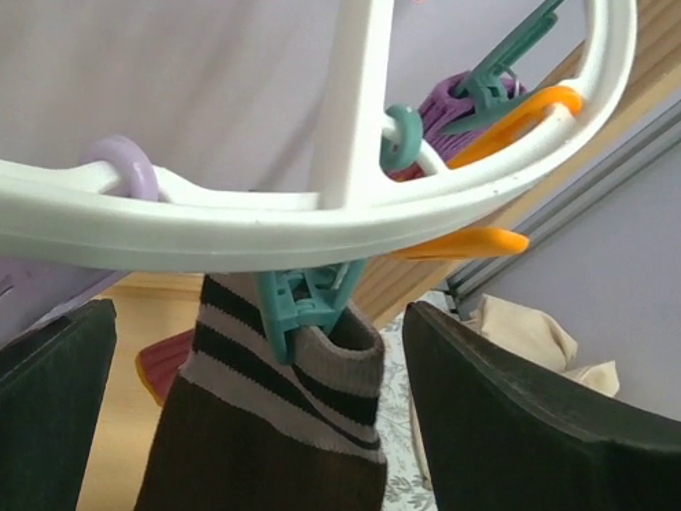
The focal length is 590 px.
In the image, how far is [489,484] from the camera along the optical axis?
0.099 meters

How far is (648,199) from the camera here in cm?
71.5

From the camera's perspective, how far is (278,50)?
48.3cm

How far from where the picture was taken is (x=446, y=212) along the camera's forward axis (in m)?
0.112

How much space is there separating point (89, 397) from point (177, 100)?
0.418m

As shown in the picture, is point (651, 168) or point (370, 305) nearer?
point (370, 305)

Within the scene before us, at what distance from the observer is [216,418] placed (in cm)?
18.4

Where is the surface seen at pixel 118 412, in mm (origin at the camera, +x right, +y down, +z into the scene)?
(-190, 134, 486)

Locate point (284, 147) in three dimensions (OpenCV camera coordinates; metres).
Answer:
(-0.057, -0.107, 0.582)

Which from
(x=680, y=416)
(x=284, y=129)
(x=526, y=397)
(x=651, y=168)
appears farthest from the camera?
(x=651, y=168)

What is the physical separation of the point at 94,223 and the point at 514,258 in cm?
81.4

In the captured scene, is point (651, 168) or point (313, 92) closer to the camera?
point (313, 92)

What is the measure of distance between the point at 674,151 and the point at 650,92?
463 millimetres

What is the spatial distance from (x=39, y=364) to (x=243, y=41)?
0.417 m

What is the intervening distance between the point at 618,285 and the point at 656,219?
8.5 cm

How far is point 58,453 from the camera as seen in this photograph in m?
0.106

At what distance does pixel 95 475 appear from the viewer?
0.447m

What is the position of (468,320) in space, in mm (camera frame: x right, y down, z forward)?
(173, 89, 843)

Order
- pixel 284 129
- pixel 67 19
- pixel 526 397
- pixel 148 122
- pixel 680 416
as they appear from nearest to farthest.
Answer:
pixel 526 397 → pixel 67 19 → pixel 148 122 → pixel 284 129 → pixel 680 416

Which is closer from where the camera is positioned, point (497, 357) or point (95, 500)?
point (497, 357)

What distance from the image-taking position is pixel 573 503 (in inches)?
2.90

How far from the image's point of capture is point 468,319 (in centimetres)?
85.6
